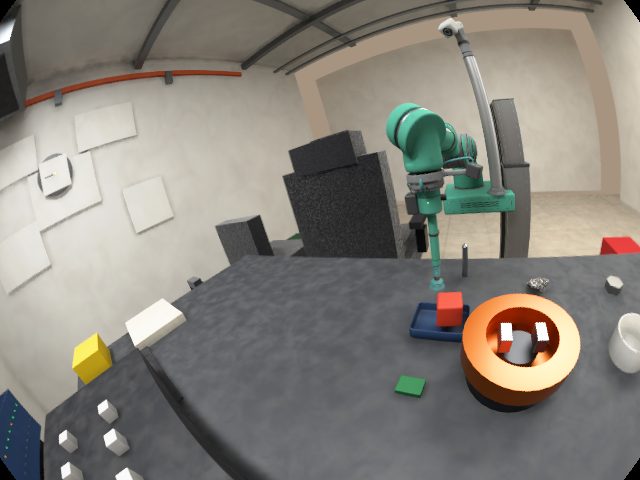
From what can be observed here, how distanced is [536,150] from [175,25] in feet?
17.48

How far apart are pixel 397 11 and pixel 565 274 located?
11.337ft

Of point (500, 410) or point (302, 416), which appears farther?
point (302, 416)

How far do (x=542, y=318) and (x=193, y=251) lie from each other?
2.64 m

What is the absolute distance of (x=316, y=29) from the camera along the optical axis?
221.3 cm

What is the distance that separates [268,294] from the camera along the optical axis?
760mm

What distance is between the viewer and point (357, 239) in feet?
3.77

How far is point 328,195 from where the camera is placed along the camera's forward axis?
1136 millimetres

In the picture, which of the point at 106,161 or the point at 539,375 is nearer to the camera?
the point at 539,375

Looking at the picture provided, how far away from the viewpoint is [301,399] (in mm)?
348

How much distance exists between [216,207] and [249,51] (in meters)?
2.23

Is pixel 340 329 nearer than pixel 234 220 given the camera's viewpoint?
Yes

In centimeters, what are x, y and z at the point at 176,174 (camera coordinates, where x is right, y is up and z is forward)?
(-151.2, 69.0, 207.3)

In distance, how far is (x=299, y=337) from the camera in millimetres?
518

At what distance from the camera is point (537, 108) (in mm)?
2242

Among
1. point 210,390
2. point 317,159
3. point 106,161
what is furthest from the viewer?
point 106,161

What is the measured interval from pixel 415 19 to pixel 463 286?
135.72 inches

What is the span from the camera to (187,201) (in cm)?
219.3

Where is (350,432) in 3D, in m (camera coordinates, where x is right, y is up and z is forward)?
(0.046, -0.290, 0.265)

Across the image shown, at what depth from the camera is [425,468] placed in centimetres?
17.4

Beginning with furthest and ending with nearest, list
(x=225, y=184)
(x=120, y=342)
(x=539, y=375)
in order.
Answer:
(x=225, y=184) → (x=120, y=342) → (x=539, y=375)

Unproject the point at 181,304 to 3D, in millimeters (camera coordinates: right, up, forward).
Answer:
(-587, -273, 844)

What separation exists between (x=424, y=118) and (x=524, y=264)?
20.33 inches
